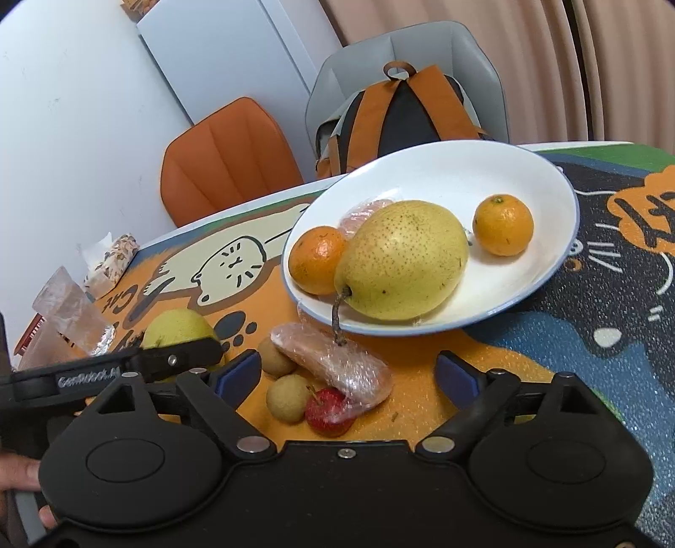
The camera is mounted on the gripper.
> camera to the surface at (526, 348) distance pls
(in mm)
141mm
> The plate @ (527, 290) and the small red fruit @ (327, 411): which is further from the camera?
The small red fruit
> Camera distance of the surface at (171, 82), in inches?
33.7in
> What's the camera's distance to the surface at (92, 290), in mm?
483mm
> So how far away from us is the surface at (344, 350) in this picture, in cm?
14.7cm
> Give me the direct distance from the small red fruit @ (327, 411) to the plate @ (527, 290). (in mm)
108mm
